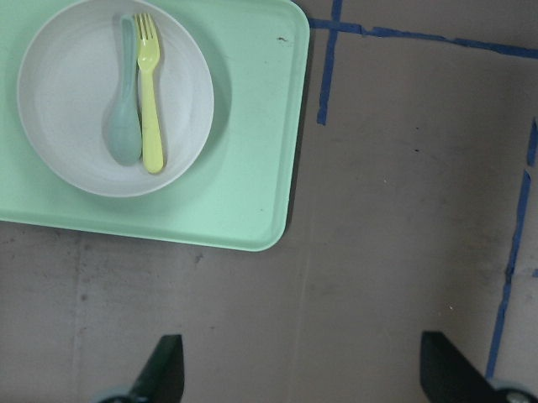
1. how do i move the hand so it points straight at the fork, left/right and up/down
Left: 5.5 inches, then up: 7.7 inches.
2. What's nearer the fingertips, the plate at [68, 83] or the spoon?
The spoon.
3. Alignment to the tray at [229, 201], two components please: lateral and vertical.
Left: 2.3 inches, then up: 1.1 inches.
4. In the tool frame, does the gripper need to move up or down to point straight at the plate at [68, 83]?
Up.
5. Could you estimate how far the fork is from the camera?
~16.0 inches.
